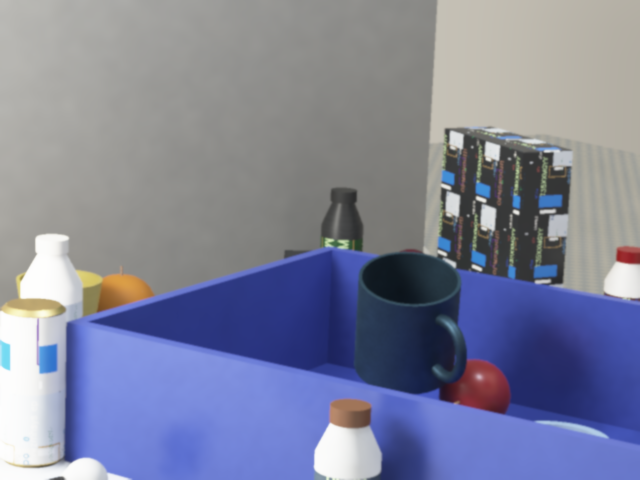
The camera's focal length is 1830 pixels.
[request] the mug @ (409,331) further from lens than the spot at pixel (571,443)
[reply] Yep.
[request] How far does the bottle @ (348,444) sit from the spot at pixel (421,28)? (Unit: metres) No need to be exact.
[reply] 1.0
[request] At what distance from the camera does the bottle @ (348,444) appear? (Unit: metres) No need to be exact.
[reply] 1.3
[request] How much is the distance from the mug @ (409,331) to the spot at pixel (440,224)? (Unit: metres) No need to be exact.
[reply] 0.5
